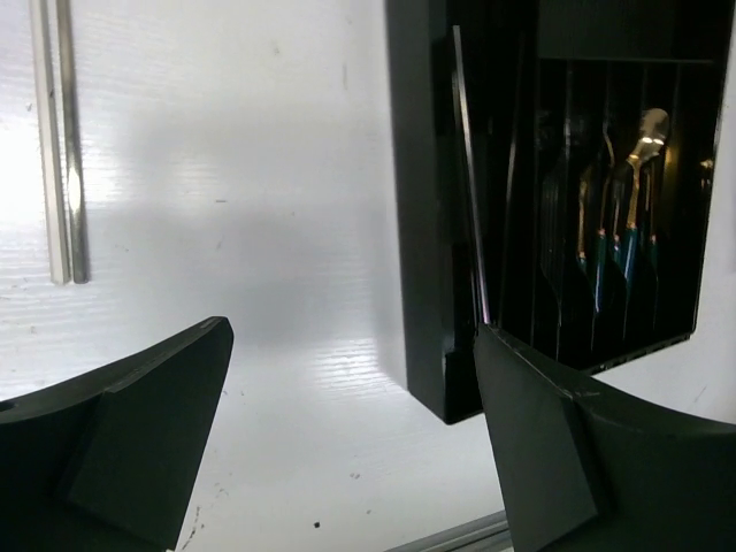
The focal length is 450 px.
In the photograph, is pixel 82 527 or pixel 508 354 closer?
pixel 82 527

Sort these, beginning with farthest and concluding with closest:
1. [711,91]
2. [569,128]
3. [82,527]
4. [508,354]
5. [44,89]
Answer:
[711,91]
[569,128]
[44,89]
[508,354]
[82,527]

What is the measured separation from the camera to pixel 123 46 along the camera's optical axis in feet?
0.772

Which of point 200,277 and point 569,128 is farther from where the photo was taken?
point 569,128

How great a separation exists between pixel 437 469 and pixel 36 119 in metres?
0.379

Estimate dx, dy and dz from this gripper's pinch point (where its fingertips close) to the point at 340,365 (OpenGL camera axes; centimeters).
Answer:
(-1.4, -4.6, -18.3)

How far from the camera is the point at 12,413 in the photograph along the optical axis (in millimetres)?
71

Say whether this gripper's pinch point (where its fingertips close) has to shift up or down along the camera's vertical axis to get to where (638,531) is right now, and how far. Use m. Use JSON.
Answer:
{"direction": "down", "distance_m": 0.020}

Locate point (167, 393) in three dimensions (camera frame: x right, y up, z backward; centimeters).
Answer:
(-4.7, -2.6, -10.4)

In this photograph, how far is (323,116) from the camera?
28.9 cm

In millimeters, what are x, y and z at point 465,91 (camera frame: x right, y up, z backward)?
(70, 136, -325)

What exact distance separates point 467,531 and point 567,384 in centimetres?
40.6

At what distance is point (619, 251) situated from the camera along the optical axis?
413 mm

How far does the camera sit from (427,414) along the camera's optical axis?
378 millimetres

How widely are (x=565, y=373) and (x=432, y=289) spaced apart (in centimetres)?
20.2

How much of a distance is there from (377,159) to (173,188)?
5.25 inches

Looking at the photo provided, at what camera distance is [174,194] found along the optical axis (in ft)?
0.856

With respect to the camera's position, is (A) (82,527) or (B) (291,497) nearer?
(A) (82,527)

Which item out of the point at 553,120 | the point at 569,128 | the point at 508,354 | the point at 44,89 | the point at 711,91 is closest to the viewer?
the point at 508,354

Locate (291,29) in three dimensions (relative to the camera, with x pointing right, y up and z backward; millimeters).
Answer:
(-46, 151, -269)

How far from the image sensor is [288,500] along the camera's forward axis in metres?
0.337

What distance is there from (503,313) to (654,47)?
27.5 cm

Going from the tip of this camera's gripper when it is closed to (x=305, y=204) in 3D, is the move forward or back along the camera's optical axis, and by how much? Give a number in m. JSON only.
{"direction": "forward", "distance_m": 0.146}

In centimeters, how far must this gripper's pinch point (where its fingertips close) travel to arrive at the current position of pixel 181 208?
16.5

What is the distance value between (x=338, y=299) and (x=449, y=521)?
0.823ft

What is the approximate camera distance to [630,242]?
1.359ft

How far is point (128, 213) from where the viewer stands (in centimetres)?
25.3
